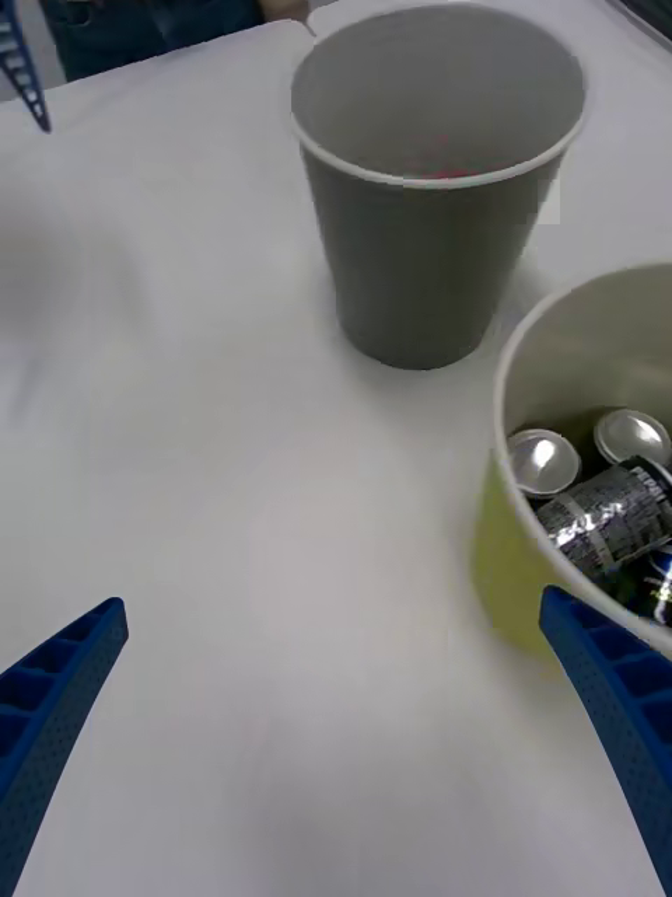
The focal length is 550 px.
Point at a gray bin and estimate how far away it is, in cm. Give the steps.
Location: (420, 268)
Endpoints: (292, 118), (532, 227)
Size in pixels = sqrt((532 - 292)**2 + (227 - 118)**2) = 264 px
Physical size ~ 18.7 cm
Depth = focal length * physical size / size in pixels = 550 * 18.7 / 264 = 39.0 cm
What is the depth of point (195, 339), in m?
0.567
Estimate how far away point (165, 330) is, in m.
0.574
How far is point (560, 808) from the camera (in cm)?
37.2
